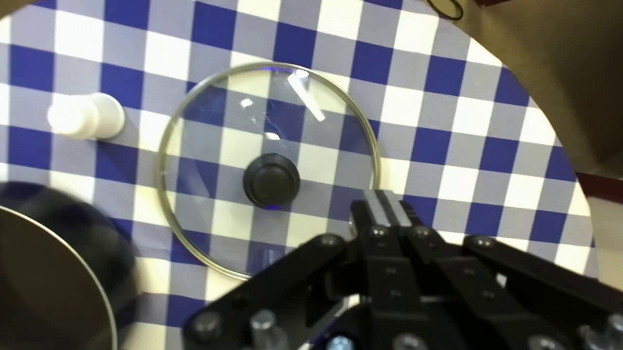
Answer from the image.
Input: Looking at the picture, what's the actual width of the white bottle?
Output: 4.4 centimetres
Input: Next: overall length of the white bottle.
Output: 7.4 centimetres
